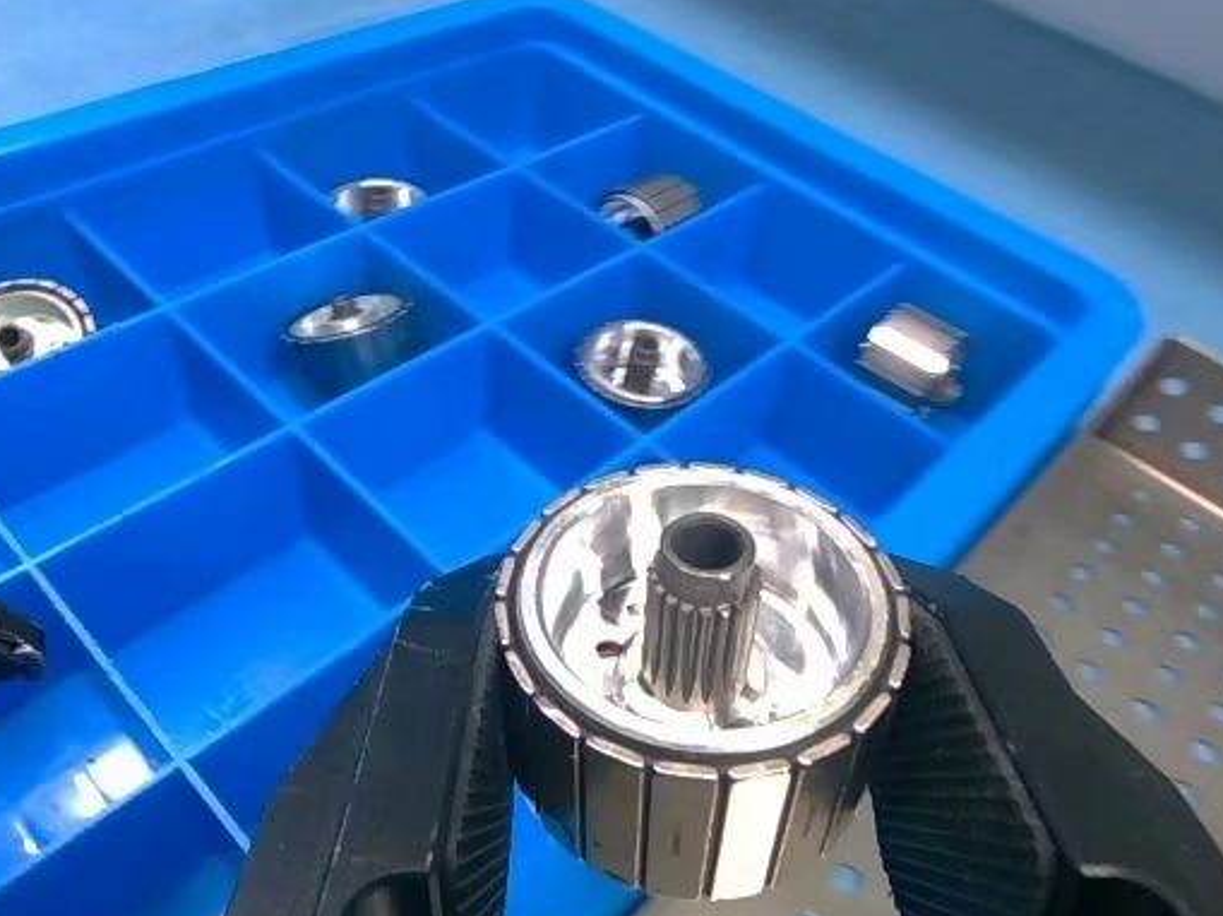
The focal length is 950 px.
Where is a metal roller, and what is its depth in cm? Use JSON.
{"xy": [693, 671], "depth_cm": 7.7}
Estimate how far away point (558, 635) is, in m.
0.082
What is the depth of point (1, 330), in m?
0.230
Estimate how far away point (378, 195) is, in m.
0.288
